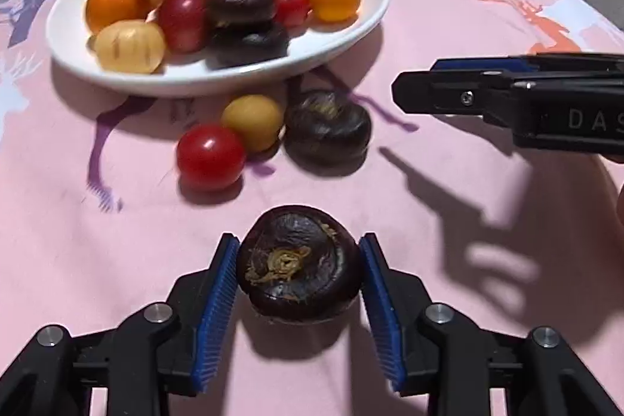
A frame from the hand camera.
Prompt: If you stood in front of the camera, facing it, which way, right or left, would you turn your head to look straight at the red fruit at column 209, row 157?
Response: right

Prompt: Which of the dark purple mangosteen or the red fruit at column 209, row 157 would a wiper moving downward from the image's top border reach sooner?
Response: the red fruit

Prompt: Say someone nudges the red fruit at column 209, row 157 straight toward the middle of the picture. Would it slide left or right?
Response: right

